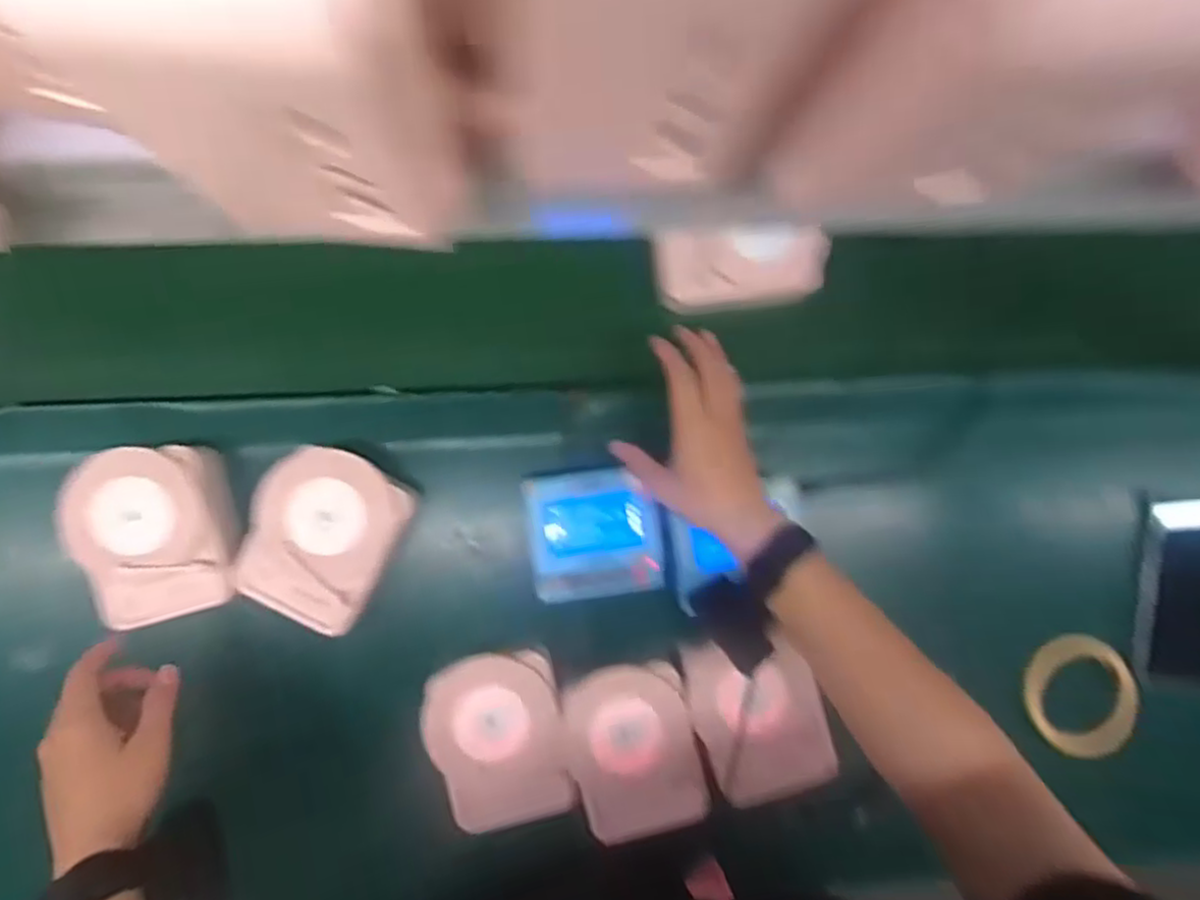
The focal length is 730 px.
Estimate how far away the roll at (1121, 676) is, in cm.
63.0
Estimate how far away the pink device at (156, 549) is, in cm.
55.7
